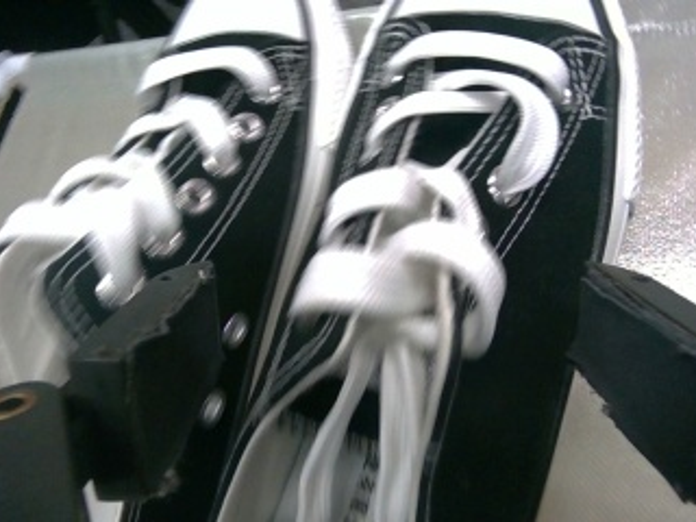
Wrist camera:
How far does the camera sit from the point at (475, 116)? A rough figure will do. Roughly 12 cm.
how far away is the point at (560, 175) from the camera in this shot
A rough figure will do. Roughly 12 cm.
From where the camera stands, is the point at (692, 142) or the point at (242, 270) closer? The point at (242, 270).
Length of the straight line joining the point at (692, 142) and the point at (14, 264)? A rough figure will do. Roughly 25 cm.
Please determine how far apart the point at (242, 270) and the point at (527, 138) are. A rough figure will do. Roughly 8 cm.
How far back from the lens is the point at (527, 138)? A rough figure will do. Roughly 12 cm.
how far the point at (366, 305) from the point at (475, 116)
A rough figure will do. Roughly 6 cm.
